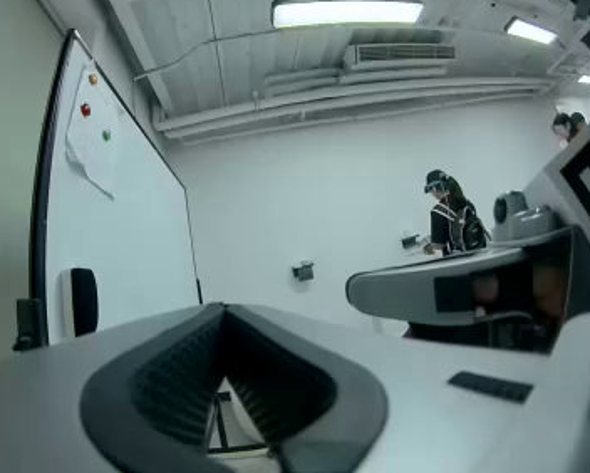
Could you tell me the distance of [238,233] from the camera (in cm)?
244.3

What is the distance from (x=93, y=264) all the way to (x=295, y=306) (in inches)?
84.32

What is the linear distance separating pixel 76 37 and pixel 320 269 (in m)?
2.428

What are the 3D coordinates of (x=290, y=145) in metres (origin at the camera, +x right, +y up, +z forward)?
(-0.019, 1.003, 2.702)

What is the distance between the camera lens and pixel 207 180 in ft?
8.161

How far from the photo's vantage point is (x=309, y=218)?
2570 millimetres

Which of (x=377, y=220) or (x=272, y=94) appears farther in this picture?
(x=377, y=220)

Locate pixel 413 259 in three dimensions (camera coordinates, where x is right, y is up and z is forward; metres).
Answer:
(1.214, -0.253, 2.660)

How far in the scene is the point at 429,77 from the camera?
250.4 centimetres

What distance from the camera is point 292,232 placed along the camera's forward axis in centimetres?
252.5

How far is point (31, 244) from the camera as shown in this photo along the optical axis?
9.46 inches

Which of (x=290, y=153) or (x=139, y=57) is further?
(x=290, y=153)

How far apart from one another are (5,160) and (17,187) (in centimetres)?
12.0

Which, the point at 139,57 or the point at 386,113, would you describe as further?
the point at 386,113

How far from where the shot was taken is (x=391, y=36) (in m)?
2.068

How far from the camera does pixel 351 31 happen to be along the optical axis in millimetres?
1903

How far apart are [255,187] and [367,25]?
1837 mm
